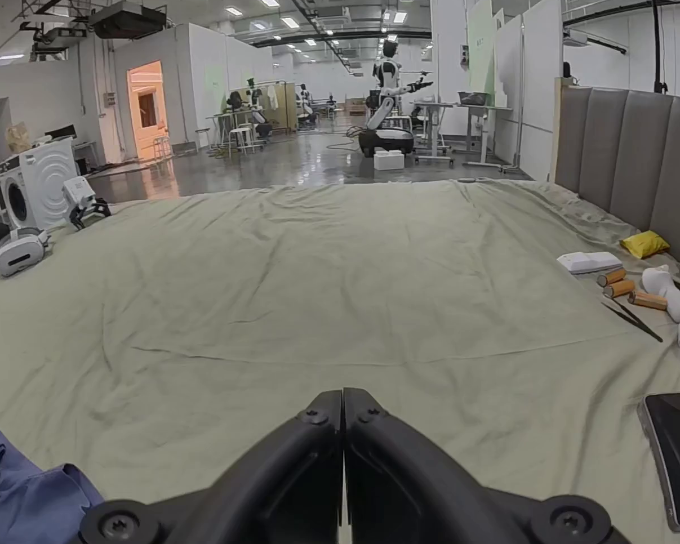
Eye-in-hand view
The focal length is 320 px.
nearer the camera? point x=572, y=343 or point x=621, y=159 -> point x=572, y=343
What's the straight distance from point x=319, y=120 over to point x=572, y=343? Answer in metres. Number only. -> 6.67
quick q: point x=319, y=120 under 10 m from the cam? Reply YES or NO. -> YES
Say the depth of point x=158, y=114. Answer in metres. Number only. -> 5.91
Say the depth of point x=116, y=106. Answer in metres. Number only. -> 5.63
